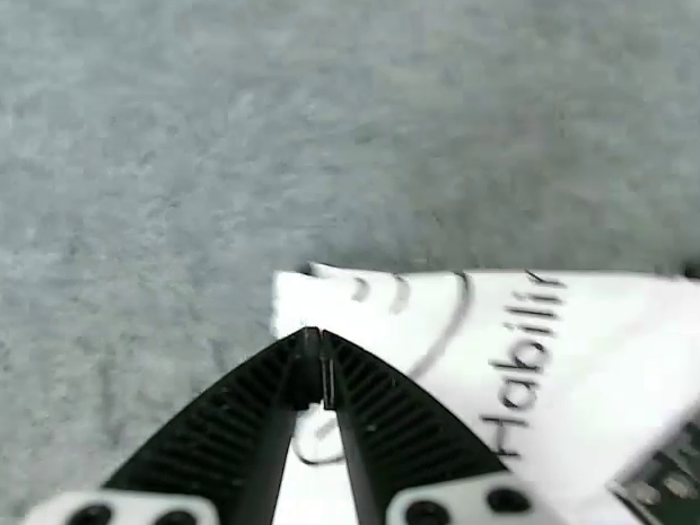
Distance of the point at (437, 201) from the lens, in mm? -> Estimated at 197 millimeters.
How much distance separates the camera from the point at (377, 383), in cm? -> Close to 10.8 centimeters.
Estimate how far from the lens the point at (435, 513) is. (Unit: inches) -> The camera is 3.0 inches from the point at (435, 513).
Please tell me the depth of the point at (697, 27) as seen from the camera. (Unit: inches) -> 8.0 inches or so.
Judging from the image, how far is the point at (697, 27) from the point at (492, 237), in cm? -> 11.7 centimeters
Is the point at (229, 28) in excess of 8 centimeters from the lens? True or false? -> true
